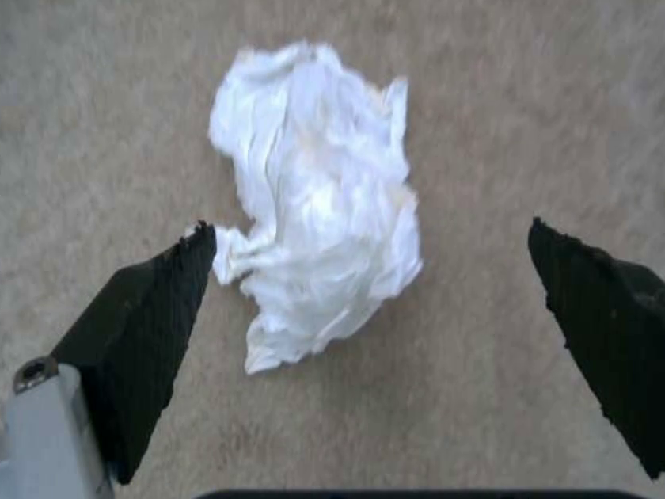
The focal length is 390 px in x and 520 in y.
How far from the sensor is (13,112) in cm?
20.8

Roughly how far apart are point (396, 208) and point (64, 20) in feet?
0.679

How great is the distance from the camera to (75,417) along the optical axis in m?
0.065

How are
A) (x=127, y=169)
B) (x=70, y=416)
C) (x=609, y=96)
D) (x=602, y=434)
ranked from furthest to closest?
(x=127, y=169)
(x=609, y=96)
(x=602, y=434)
(x=70, y=416)

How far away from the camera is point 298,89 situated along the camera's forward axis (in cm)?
16.5

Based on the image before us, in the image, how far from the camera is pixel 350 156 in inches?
6.03

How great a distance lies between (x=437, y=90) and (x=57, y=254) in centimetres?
18.8

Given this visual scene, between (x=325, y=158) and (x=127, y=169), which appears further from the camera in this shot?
(x=127, y=169)

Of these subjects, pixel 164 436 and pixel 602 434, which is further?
pixel 164 436

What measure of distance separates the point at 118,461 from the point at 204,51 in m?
0.163

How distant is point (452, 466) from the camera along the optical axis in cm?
14.5

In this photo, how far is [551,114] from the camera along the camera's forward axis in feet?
0.540

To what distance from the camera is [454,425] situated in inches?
5.81

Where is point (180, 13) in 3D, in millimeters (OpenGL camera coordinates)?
(-80, 94, -204)

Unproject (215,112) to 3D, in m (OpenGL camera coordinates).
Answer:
(-0.053, 0.046, -0.176)

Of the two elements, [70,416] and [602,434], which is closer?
[70,416]

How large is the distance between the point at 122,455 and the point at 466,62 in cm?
17.1

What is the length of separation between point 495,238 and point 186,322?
0.121 metres

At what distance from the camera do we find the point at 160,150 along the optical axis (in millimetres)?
190

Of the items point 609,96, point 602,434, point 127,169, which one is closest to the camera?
point 602,434

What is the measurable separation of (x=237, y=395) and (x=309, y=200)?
0.229 feet

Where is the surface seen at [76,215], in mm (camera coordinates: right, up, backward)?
(-124, 12, -190)

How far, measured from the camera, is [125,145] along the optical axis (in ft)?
0.636
